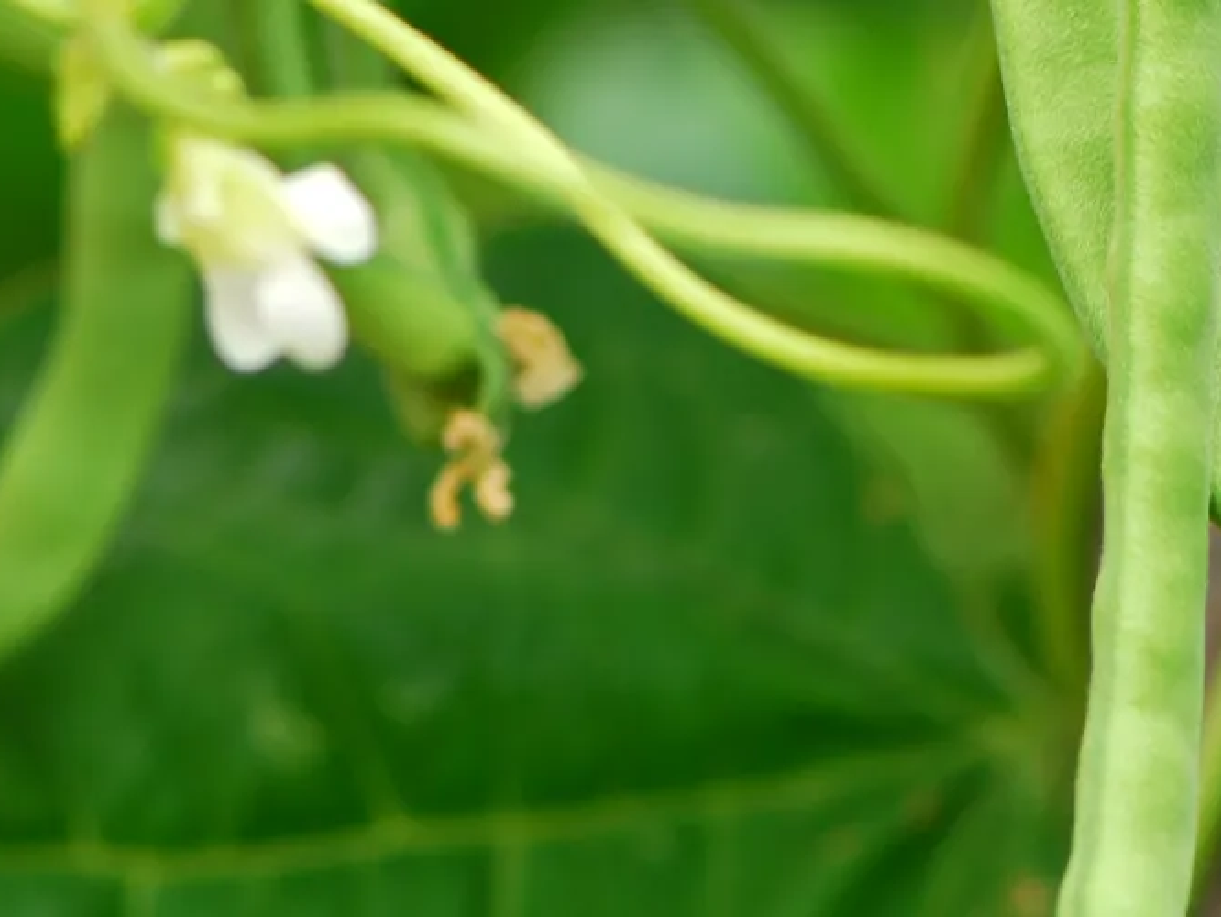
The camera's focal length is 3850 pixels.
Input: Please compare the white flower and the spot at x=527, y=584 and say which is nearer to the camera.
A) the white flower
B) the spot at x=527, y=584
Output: A) the white flower
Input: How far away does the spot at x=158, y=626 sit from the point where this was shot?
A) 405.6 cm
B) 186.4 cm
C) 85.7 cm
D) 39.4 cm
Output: D) 39.4 cm
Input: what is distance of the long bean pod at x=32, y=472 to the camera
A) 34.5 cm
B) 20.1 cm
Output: A) 34.5 cm
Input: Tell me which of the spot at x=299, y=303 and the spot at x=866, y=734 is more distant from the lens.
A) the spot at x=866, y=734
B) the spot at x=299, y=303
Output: A) the spot at x=866, y=734
